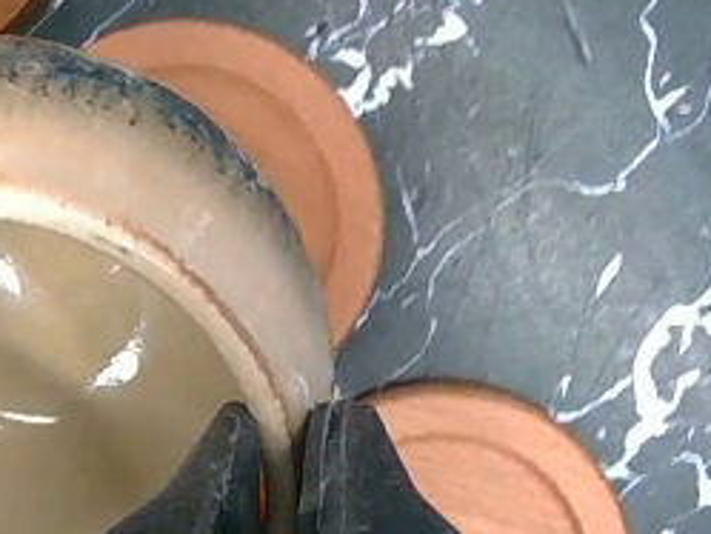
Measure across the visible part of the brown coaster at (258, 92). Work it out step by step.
Actual span ~ 7.2 cm
Edges: (172, 22), (379, 269)
Span in the image = sqrt((379 - 172)**2 + (269 - 22)**2) = 322 px
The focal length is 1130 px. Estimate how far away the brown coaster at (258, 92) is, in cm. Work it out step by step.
Distance = focal length * actual span / span in the image = 1130 * 7.2 / 322 = 25.3 cm
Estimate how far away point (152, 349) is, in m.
0.191
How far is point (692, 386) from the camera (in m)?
0.264
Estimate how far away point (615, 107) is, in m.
0.256
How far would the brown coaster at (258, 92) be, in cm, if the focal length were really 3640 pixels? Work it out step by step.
Distance = focal length * actual span / span in the image = 3640 * 7.2 / 322 = 81.4 cm
